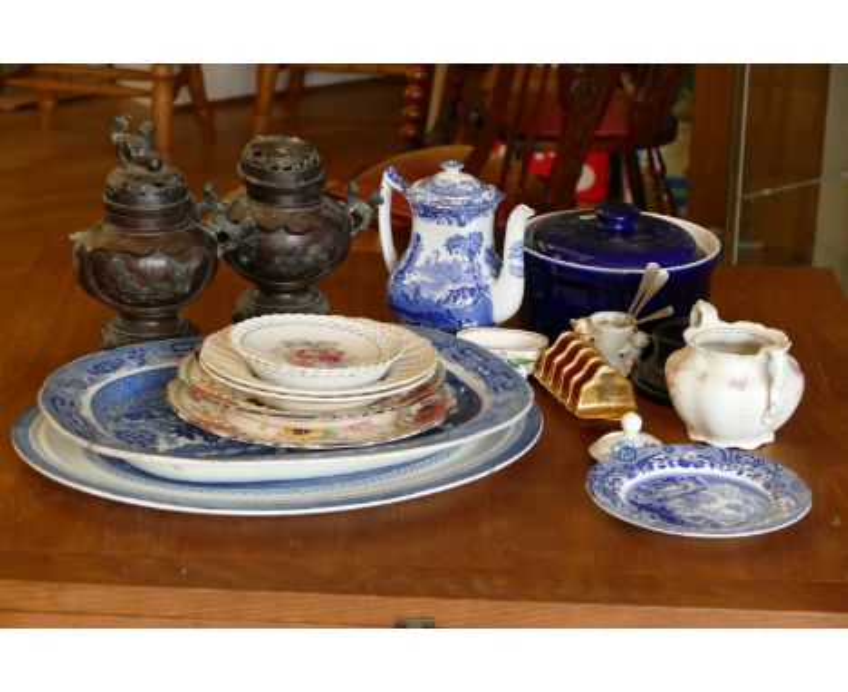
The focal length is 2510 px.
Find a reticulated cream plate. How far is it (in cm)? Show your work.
Position in the image: (292, 408)
Edge pixels: (178, 375), (433, 392)
Size in pixels = √((433 − 178)² + (392 − 375)²) = 256 px
True size ≈ 23.3 cm
Distance = focal length × true size / size in pixels = 2510 × 23.3 / 256 = 228.4 cm
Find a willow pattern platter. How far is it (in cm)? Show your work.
Position in the image: (267, 495)
Edge pixels: (31, 466), (535, 441)
Size in pixels = √((535 − 31)² + (466 − 441)²) = 505 px
True size ≈ 44.5 cm
Distance = focal length × true size / size in pixels = 2510 × 44.5 / 505 = 221.2 cm
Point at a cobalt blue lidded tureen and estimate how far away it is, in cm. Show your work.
Position in the image: (611, 263)
Edge pixels: (526, 272), (720, 249)
Size in pixels = √((720 − 526)² + (272 − 249)²) = 195 px
True size ≈ 19.8 cm
Distance = focal length × true size / size in pixels = 2510 × 19.8 / 195 = 254.9 cm
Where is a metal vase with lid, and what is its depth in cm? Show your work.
Position in the image: (145, 245)
Edge pixels: (145, 124), (147, 339)
Size in pixels = √((147 − 145)² + (339 − 124)²) = 215 px
True size ≈ 20.8 cm
Distance = focal length × true size / size in pixels = 2510 × 20.8 / 215 = 242.8 cm
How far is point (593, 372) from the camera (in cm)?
239.7
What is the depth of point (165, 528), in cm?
215.6
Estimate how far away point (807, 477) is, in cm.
227.4
